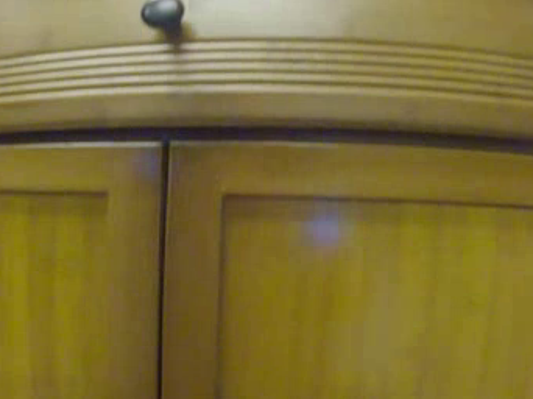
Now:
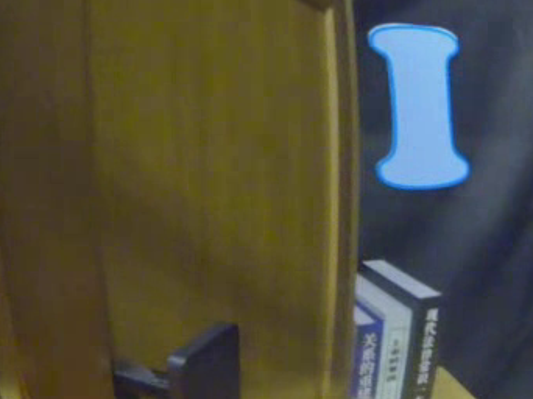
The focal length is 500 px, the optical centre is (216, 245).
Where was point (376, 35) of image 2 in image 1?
out of view
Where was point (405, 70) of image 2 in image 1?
out of view
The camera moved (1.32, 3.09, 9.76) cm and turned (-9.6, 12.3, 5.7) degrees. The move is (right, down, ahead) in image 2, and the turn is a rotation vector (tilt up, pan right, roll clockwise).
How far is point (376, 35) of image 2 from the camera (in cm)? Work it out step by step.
Match in image 1: out of view, so can't triangulate
Depth ≈ 70.2 cm
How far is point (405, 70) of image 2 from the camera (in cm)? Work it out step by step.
Match in image 1: out of view, so can't triangulate
Depth ≈ 71.5 cm
